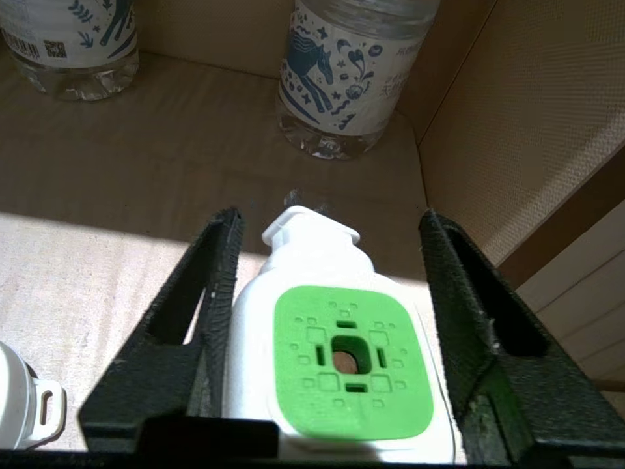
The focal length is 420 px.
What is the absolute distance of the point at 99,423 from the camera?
2.41 inches

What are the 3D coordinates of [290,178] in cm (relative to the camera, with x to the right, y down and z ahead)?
(-1.3, -3.1, 23.4)

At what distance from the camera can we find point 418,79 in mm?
264

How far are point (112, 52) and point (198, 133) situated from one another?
0.198 ft

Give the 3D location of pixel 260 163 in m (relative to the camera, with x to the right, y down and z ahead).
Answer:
(-0.030, -0.040, 0.236)

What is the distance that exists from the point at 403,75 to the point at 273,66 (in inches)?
3.93

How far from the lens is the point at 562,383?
0.073 meters

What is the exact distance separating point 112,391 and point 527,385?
69mm

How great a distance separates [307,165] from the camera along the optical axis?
0.243 meters

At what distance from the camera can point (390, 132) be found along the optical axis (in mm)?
277

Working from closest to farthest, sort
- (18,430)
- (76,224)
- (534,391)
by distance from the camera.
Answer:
(534,391), (18,430), (76,224)

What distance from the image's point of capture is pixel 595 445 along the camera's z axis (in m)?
0.064

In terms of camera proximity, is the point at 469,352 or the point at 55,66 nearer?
the point at 469,352

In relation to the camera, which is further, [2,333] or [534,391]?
[2,333]

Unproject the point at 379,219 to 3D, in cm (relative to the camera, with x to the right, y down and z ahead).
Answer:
(3.6, -0.8, 22.9)

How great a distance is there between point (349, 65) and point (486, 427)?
0.165 m

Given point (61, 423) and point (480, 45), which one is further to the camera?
point (480, 45)

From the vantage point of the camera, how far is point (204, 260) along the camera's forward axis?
0.319ft

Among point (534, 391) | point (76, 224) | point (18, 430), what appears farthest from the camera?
point (76, 224)

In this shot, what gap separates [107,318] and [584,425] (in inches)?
6.33

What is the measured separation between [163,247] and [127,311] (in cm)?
3.5

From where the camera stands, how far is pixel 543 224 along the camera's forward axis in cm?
15.3

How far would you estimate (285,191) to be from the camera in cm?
22.8
